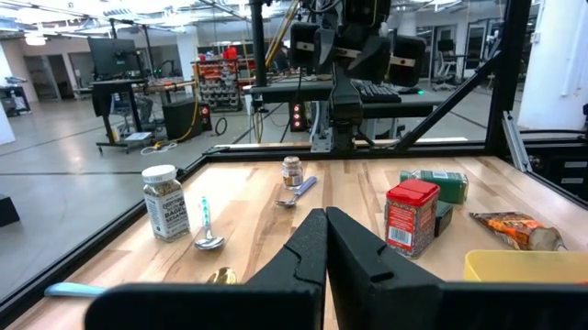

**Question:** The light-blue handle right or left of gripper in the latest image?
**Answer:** left

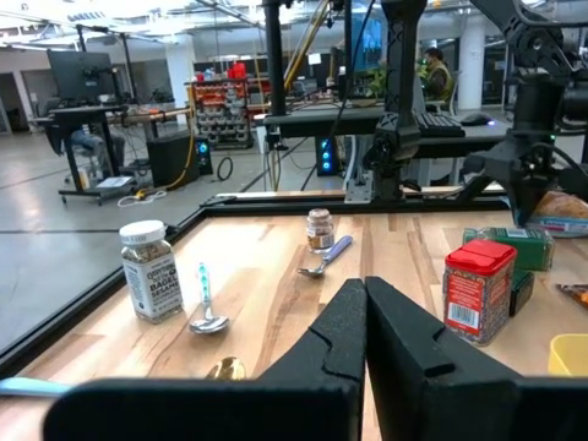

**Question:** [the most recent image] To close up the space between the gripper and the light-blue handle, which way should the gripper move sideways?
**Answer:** left

